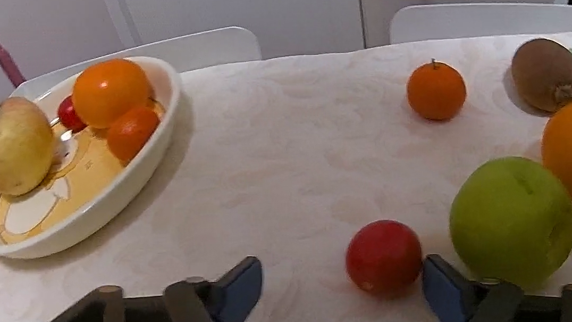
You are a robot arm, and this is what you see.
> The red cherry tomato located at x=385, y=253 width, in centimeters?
3.1 centimeters.
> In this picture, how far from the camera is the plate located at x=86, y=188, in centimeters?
22.4 centimeters.
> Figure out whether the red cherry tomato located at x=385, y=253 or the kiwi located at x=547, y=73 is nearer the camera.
The red cherry tomato.
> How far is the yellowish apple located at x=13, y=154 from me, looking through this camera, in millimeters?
195 millimeters.
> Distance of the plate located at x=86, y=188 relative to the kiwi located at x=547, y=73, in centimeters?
30.6 centimeters.
